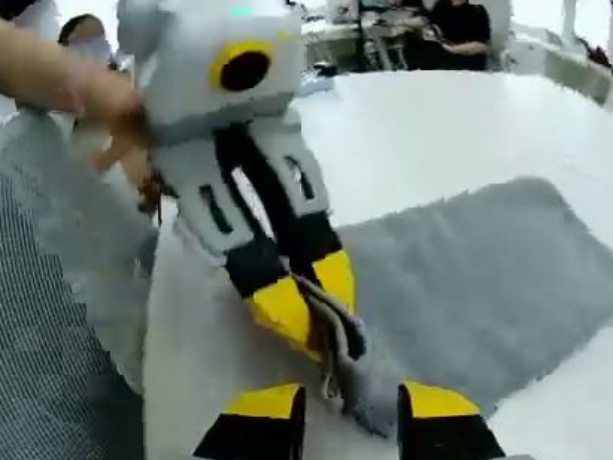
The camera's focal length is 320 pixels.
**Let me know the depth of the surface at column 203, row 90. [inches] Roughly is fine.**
Its depth is about 4 in.

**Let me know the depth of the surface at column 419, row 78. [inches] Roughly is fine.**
Its depth is about 27 in.

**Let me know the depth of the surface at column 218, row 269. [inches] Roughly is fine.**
Its depth is about 10 in.

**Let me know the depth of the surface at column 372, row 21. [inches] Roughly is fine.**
Its depth is about 73 in.

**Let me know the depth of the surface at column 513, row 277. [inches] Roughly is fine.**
Its depth is about 9 in.

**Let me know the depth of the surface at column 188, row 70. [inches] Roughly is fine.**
Its depth is about 4 in.

